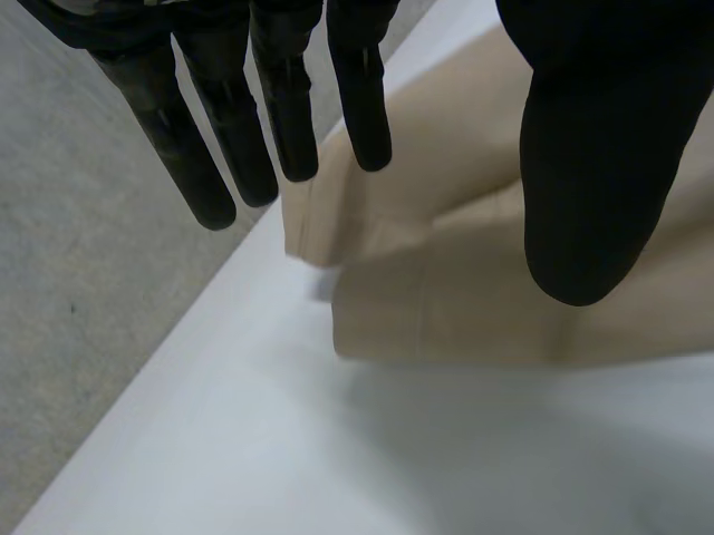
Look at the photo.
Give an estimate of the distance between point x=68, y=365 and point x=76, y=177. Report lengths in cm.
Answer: 20.6 cm
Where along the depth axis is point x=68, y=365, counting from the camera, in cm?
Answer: 47.5 cm
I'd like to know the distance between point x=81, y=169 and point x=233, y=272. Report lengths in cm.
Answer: 19.8 cm
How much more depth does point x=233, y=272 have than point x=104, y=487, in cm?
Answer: 14.1 cm
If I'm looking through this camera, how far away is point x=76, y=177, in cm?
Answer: 47.7 cm
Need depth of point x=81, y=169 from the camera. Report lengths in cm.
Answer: 48.0 cm
